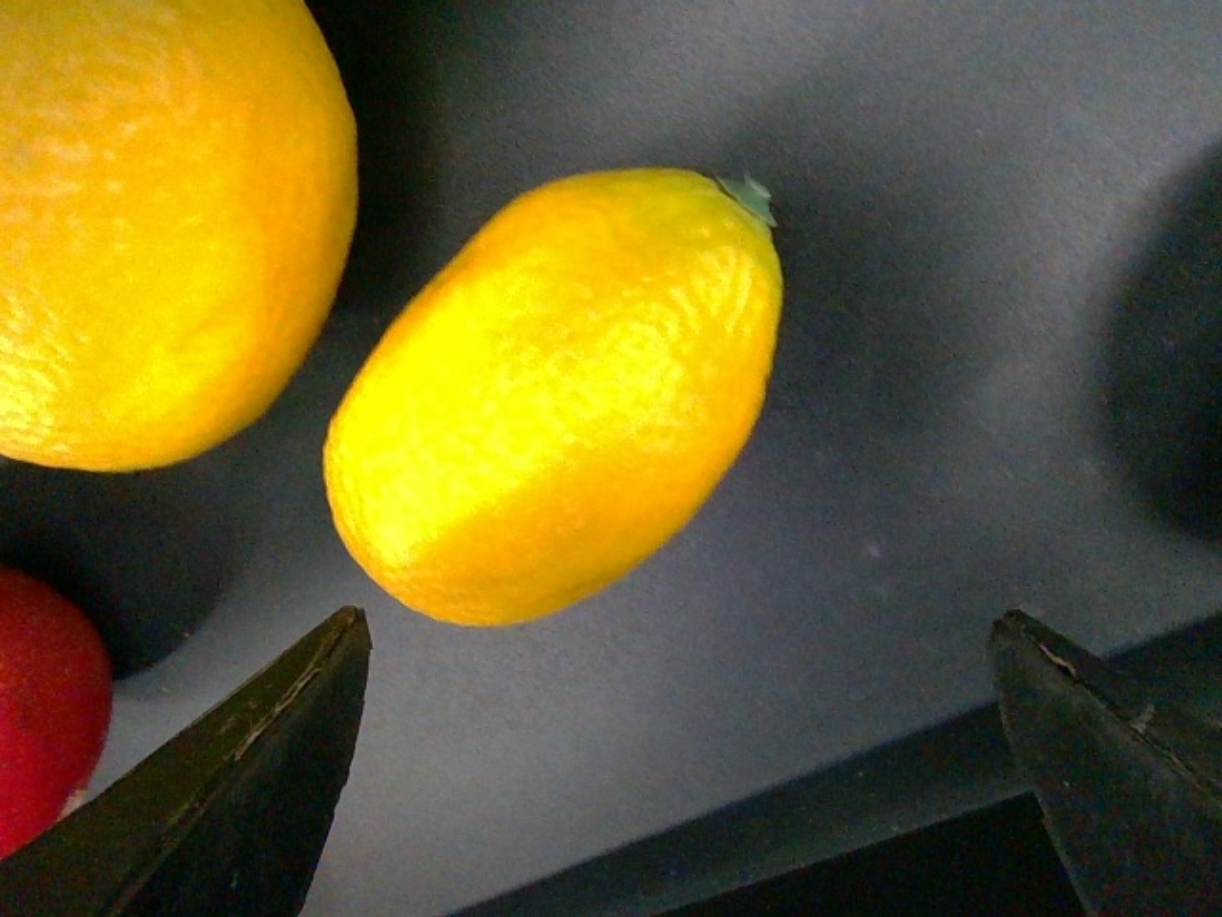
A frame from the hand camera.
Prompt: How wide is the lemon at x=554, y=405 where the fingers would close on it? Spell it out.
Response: Five centimetres

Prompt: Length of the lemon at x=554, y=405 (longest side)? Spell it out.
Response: Seven centimetres

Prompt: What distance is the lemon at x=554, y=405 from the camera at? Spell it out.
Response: Nine centimetres

